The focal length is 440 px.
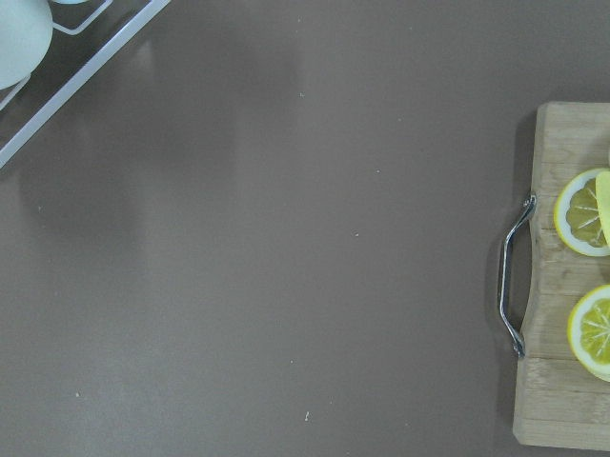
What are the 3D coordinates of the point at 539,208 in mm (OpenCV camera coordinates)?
(158, -15, 299)

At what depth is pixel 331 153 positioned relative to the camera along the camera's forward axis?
326 millimetres

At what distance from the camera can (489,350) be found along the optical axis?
1.070ft

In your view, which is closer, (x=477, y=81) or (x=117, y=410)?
(x=477, y=81)

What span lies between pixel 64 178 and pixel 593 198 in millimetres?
383

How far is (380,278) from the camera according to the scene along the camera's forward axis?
33.0 cm

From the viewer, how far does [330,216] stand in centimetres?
33.0

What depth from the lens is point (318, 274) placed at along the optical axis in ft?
1.10

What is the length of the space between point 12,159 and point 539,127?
395mm

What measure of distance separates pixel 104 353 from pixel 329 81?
0.28 meters

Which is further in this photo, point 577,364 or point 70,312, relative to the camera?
point 70,312

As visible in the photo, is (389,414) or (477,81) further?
(389,414)

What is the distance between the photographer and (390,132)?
0.32 meters

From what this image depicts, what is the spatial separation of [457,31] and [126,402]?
37.8cm

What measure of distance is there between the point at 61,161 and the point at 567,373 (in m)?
0.40

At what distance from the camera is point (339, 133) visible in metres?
0.32

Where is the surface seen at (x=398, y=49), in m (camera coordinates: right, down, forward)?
(0.066, -0.130, 0.315)

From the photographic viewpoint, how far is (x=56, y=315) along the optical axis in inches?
14.07

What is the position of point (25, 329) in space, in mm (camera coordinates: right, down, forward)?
(-229, 81, 361)

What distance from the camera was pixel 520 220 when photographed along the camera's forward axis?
31.0 centimetres

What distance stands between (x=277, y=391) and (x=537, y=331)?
0.635ft
